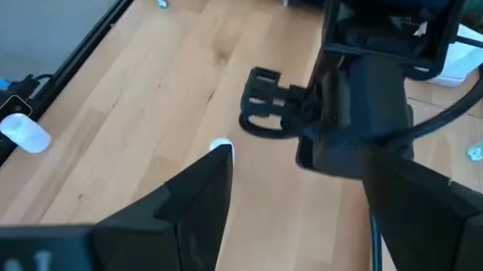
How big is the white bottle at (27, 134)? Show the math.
Physical span ~ 6.5 cm
Endpoints: (5, 117), (45, 148)
Span in the image = sqrt((45 - 5)**2 + (148 - 117)**2) = 51 px
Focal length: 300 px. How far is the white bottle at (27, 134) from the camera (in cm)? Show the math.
Distance = focal length * physical span / span in the image = 300 * 6.5 / 51 = 38.2 cm
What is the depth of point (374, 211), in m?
0.10
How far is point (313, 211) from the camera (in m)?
0.43
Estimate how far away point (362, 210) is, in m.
0.43
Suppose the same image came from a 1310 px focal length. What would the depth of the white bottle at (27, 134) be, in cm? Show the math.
Distance = focal length * physical span / span in the image = 1310 * 6.5 / 51 = 167.0 cm
